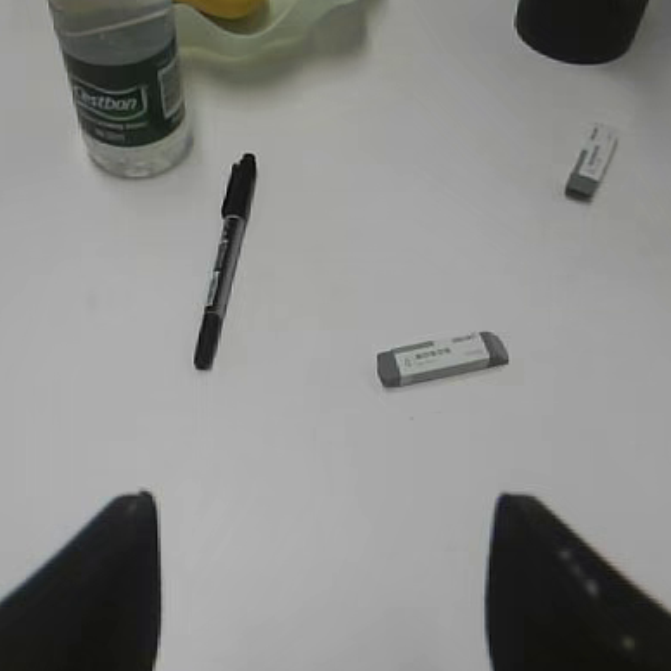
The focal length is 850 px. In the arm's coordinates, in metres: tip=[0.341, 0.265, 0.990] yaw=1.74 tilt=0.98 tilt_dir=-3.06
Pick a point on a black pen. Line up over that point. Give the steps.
Black pen: at (242, 180)
Where the gripper would land: below the picture
Error right in the picture ≈ -0.015 m
Error up in the picture ≈ 0.294 m
Picture right, in the arm's axes = (cos(yaw), sin(yaw)) = (cos(1.74), sin(1.74)) = (-0.168, 0.986)
Picture up, in the arm's axes = (-sin(yaw), cos(yaw)) = (-0.986, -0.168)
Move = error right × picture right + error up × picture up = -0.015 × (-0.168, 0.986) + 0.294 × (-0.986, -0.168) = (-0.287, -0.064) m
New position = tip + move = (0.341, 0.265) + (-0.287, -0.064) = (0.054, 0.201) m
Distance to move = √((-0.287)² + (-0.064)²) = 0.294 m
Already lined up (within 0.02 m)? 0.294 ≥ 0.02, so no
